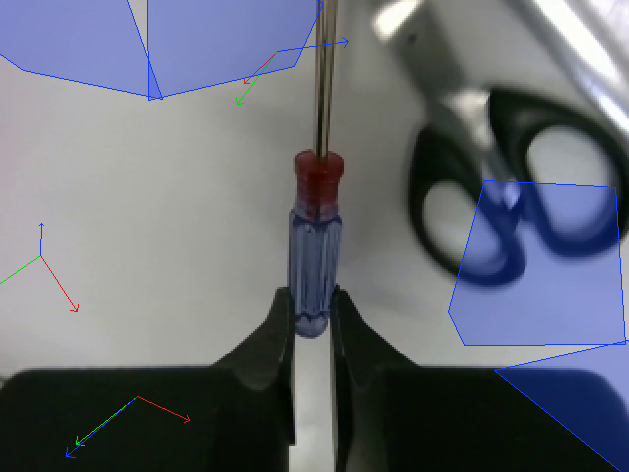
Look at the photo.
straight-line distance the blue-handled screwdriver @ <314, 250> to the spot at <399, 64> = 2.4 inches.
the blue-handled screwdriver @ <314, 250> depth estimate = 4.9 inches.
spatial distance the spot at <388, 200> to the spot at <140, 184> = 4.2 inches.
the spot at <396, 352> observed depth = 3.3 inches.
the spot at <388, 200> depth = 5.5 inches.
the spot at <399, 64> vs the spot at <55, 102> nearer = The spot at <399, 64>.
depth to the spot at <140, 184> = 6.6 inches.
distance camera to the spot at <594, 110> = 4.1 inches.
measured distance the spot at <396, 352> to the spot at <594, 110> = 3.4 inches.
